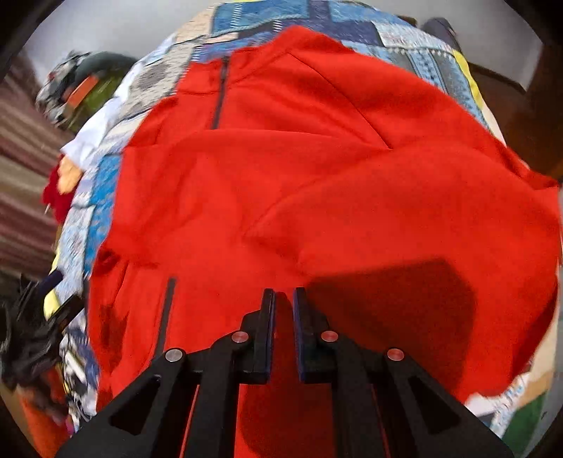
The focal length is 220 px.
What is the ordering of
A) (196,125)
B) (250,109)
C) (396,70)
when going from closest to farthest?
(396,70) < (250,109) < (196,125)

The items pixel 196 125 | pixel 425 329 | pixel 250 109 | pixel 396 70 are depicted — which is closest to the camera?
pixel 425 329

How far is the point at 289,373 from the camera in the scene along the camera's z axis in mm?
109

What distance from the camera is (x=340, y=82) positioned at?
0.15 m

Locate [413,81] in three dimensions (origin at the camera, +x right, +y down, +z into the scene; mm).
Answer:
(112, -134, 125)

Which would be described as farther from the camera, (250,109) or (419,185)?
(250,109)

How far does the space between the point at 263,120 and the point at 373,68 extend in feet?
0.38

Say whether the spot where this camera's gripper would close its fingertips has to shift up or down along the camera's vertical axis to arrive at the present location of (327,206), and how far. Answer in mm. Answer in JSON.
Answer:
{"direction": "up", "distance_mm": 56}

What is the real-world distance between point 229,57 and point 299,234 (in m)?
0.24

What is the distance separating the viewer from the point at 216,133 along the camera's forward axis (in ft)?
0.66

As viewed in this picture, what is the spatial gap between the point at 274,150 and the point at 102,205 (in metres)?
0.37

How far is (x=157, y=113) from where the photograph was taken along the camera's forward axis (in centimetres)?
26.2

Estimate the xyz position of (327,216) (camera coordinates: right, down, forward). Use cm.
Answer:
(2.7, -1.4, 13.2)

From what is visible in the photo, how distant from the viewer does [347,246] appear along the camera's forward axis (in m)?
0.12

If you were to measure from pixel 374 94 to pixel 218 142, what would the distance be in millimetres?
157

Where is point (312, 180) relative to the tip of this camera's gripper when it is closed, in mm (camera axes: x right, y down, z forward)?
(20, -79, 25)

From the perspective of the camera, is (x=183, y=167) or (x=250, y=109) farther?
(x=183, y=167)

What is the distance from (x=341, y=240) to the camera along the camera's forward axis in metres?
0.13

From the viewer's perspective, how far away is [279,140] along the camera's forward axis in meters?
0.17

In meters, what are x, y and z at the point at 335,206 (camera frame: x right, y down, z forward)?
(0.032, -0.019, 0.131)

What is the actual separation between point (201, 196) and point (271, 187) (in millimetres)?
81

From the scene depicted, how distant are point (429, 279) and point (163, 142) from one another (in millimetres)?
339

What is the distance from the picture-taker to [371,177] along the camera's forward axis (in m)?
0.12

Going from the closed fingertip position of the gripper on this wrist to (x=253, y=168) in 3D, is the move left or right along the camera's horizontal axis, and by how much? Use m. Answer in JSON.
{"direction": "left", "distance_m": 0.026}

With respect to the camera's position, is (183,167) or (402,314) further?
(183,167)

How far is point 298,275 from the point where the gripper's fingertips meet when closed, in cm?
1.6

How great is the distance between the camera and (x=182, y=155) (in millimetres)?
229
